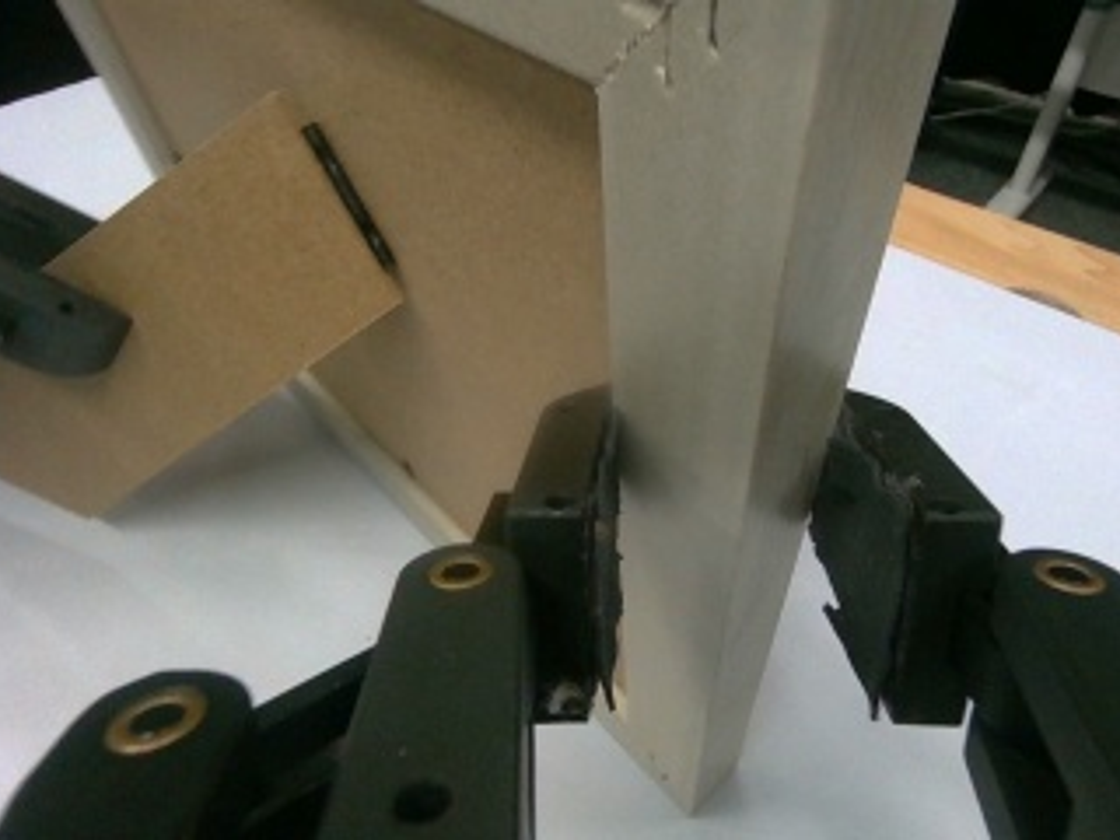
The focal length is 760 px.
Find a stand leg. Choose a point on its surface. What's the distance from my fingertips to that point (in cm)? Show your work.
Where the fingertips would meet: at (702, 463), depth ~ 11.2 cm
Stand leg: at (162, 316), depth ~ 19.0 cm
Forward = object depth - fingertip depth = 19.0 - 11.2 = 7.8 cm
Right of the fingertips ~ -12.9 cm
Down from the fingertips ~ -3.2 cm
Total distance = sqrt(forward**2 + right**2 + down**2) = sqrt(7.8**2 + (-12.9)**2 + (-3.2)**2) = 15.4 cm
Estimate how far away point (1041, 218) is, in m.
1.576
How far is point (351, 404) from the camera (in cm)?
25.9
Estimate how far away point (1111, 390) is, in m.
0.304
